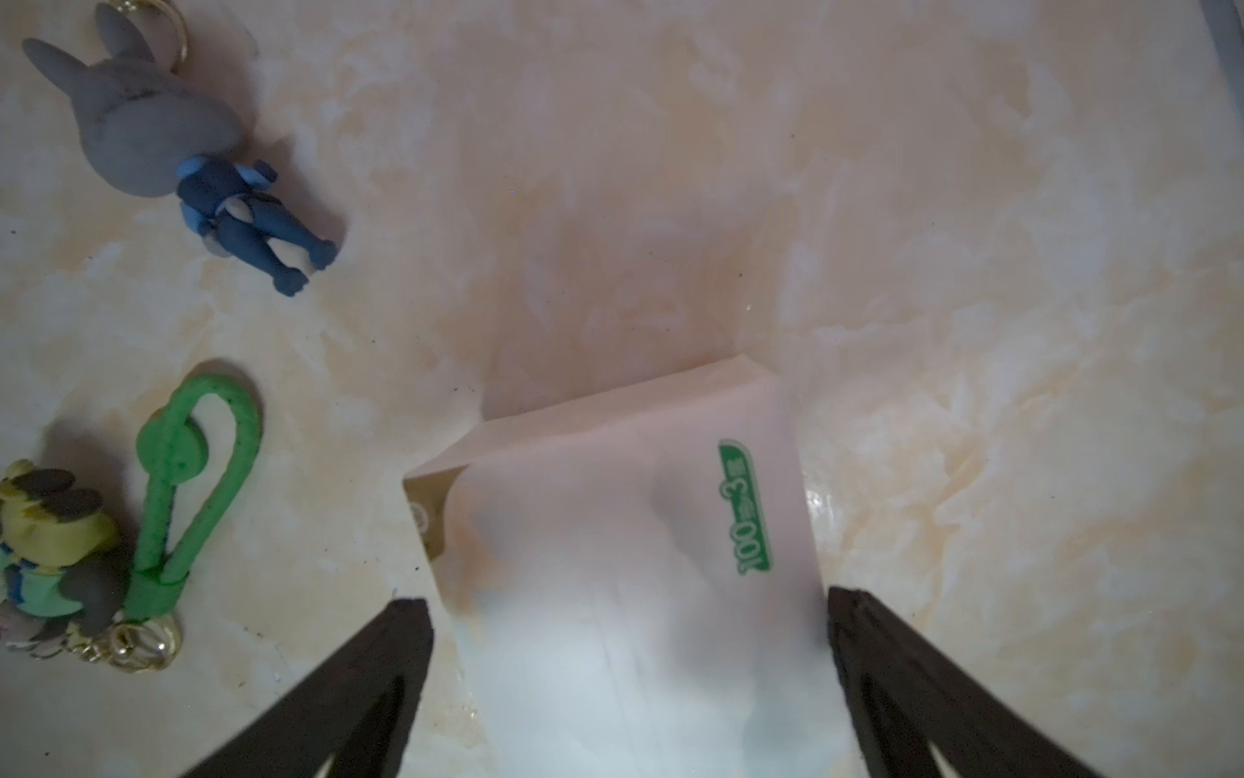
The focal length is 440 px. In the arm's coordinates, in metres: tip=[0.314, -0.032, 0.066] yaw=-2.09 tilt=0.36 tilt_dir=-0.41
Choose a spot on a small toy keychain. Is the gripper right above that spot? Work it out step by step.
Small toy keychain: pixel (136, 641)
Where the gripper would land: (629, 620)
Error right in the picture ≈ -0.188 m
Error up in the picture ≈ -0.048 m
Picture right, in the arm's axes = (cos(yaw), sin(yaw)) = (cos(-2.09), sin(-2.09)) = (-0.496, -0.868)
Picture up, in the arm's axes = (-sin(yaw), cos(yaw)) = (0.868, -0.496)
Move = error right · picture right + error up · picture up = -0.188 · (-0.496, -0.868) + (-0.048) · (0.868, -0.496) = (0.052, 0.187) m
New position = tip + move = (0.314, -0.032) + (0.052, 0.187) = (0.366, 0.155) m
Distance to move = √(0.052² + 0.187²) = 0.194 m
Lined up (within 0.02 m)? 0.194 ≥ 0.02, so no
